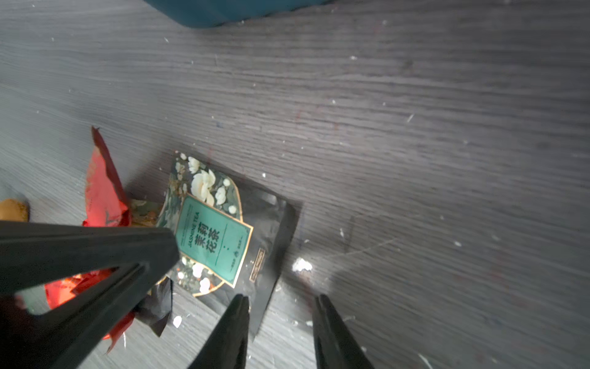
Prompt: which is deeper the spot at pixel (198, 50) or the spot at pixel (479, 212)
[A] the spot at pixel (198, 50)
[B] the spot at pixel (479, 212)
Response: [A] the spot at pixel (198, 50)

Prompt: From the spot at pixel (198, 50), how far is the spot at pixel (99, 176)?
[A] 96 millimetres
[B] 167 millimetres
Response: [A] 96 millimetres

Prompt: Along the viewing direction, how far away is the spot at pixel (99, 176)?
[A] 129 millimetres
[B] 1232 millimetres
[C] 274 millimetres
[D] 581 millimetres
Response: [A] 129 millimetres

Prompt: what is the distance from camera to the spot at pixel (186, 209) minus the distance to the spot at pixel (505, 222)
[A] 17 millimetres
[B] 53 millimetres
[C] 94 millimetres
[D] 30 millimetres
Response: [B] 53 millimetres

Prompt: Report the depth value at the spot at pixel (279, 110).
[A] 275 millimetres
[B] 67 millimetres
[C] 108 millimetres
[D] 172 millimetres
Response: [C] 108 millimetres

